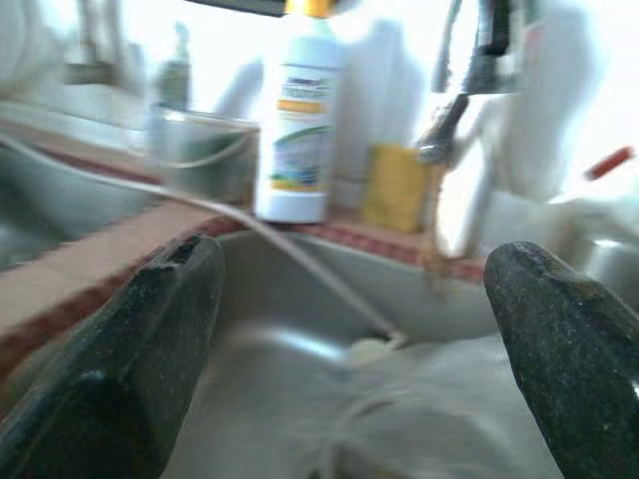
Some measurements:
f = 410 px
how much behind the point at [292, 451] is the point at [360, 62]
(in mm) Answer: 64
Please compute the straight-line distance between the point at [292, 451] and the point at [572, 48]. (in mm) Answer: 441
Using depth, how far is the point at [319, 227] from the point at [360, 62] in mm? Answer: 180
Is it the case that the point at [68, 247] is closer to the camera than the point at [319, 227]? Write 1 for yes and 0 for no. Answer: 1
